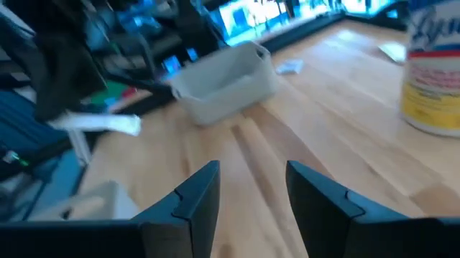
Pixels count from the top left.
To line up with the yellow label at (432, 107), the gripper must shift right.
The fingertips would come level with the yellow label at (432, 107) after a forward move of 153 millimeters.
